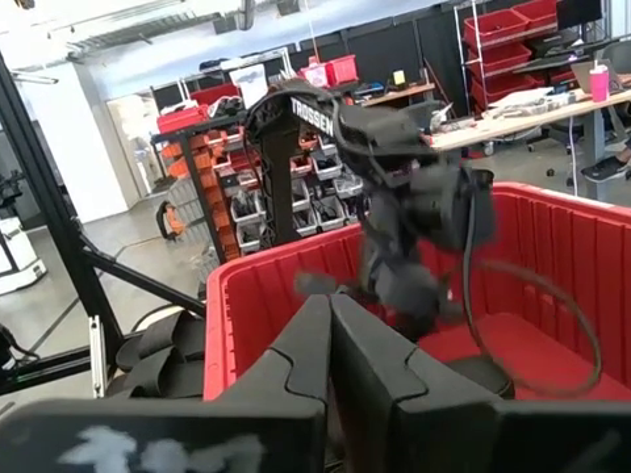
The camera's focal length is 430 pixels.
How much distance separates the camera from the spot at pixel (473, 237)?
A: 8.6 inches
B: 28.4 inches
C: 15.6 inches
D: 4.7 inches

C

What's the range from the camera to the spot at pixel (506, 360)?
A: 21.4 inches
B: 36.1 inches

A

From where this photo was taken, how far away is the spot at pixel (556, 363)?
A: 11.7 inches
B: 36.0 inches
C: 20.5 inches

C

Guess how far the spot at pixel (464, 53) is from the lens.
A: 183.4 inches
B: 374.9 inches
C: 89.8 inches

A

For this image, determine the depth of the spot at pixel (90, 263).
A: 59.9 inches
B: 14.0 inches
C: 29.0 inches

C

Distance from the spot at pixel (593, 276) to the spot at pixel (168, 225)?
A: 171.5 inches
B: 322.2 inches

A

Now find how far the spot at pixel (556, 363) is from the spot at pixel (473, 237).
A: 9.6 inches
B: 19.6 inches

A

Is the camera closer to the spot at pixel (593, 276) than to the spot at pixel (168, 225)?
A: Yes
B: No

A

